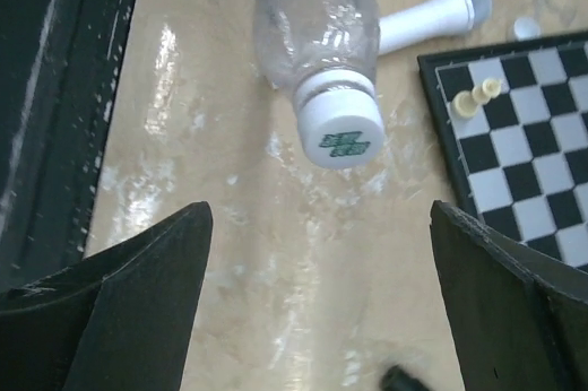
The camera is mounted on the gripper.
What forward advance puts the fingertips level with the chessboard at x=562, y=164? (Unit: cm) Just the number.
19.2
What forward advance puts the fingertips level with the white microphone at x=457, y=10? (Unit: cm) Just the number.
29.6
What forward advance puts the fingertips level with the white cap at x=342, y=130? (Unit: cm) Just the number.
2.1
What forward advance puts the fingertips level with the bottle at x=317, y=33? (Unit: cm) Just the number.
6.3
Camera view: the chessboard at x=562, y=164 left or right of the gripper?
right
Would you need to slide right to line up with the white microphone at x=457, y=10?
yes
